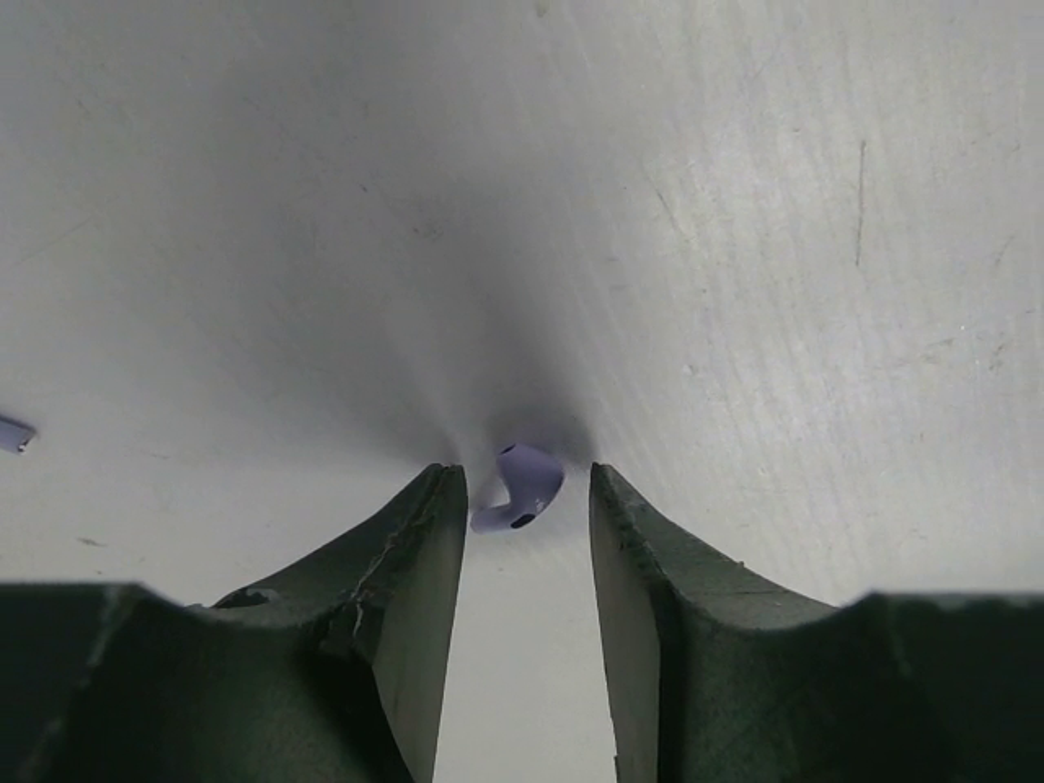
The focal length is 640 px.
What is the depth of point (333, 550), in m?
0.091
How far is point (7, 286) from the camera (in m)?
0.125
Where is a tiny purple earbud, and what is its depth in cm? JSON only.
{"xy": [530, 473], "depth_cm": 14.8}
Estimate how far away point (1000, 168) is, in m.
0.110
